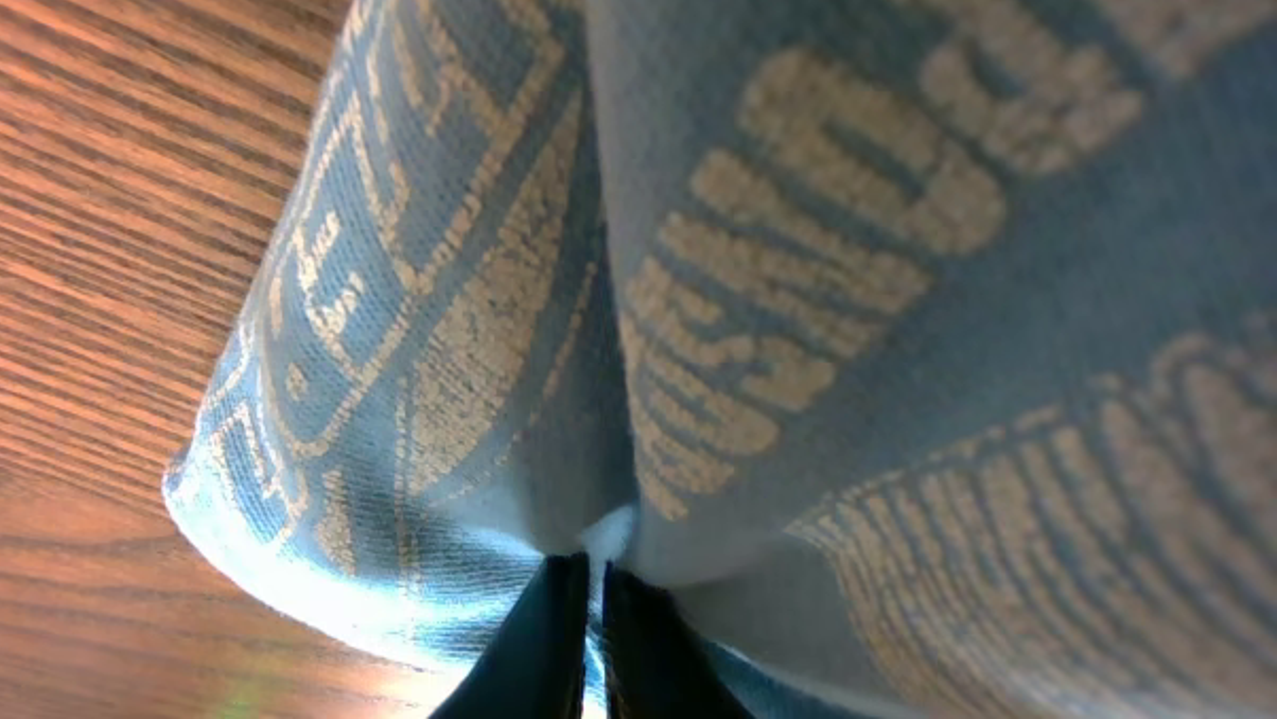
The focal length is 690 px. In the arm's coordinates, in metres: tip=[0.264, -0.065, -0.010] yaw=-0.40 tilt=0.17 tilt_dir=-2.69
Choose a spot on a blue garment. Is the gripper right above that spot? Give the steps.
Blue garment: pixel (771, 259)
Going straight down, the gripper lands at: (594, 575)
Gap right in the image ≈ 0.017 m
Gap up in the image ≈ 0.049 m
Image right, in the arm's axes = (cos(yaw), sin(yaw)) = (cos(-0.40), sin(-0.40)) = (0.921, -0.389)
Image up, in the arm's axes = (-sin(yaw), cos(yaw)) = (0.389, 0.921)
Move = gap right * image right + gap up * image up = 0.017 * (0.921, -0.389) + 0.049 * (0.389, 0.921) = (0.035, 0.039) m
New position = tip + move = (0.264, -0.065) + (0.035, 0.039) = (0.299, -0.026) m
Length of the move = sqrt(0.035^2 + 0.039^2) = 0.052 m
Lined up (within 0.02 m)? 0.052 >= 0.02, so no
